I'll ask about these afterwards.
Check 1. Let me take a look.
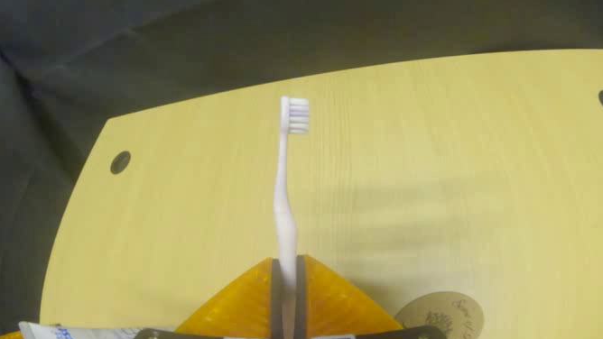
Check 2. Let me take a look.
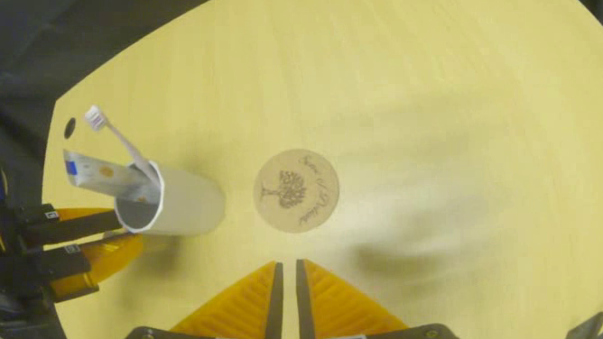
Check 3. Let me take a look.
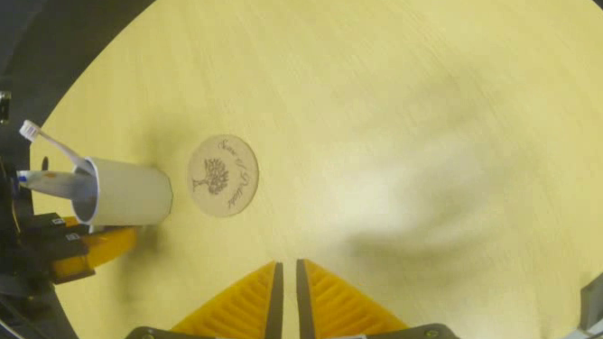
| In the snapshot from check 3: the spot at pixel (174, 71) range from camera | 38 centimeters |
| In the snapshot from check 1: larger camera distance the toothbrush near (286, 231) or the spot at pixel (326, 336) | The toothbrush near (286, 231) |
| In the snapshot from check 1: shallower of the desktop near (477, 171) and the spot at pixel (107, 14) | The desktop near (477, 171) |
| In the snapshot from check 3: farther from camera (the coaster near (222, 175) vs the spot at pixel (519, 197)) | The coaster near (222, 175) |
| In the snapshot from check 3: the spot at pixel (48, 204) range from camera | 47 centimeters |
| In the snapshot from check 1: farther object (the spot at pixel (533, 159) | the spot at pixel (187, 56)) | The spot at pixel (187, 56) |
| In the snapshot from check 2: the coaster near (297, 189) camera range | 31 centimeters |
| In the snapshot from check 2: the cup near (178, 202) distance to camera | 26 centimeters |
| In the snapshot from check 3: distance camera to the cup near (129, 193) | 28 centimeters |
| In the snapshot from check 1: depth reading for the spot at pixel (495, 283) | 20 centimeters |
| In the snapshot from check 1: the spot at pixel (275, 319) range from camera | 9 centimeters |
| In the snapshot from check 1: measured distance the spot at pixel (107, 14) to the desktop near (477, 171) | 66 centimeters |
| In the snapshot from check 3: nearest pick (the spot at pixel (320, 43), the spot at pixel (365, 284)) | The spot at pixel (365, 284) |
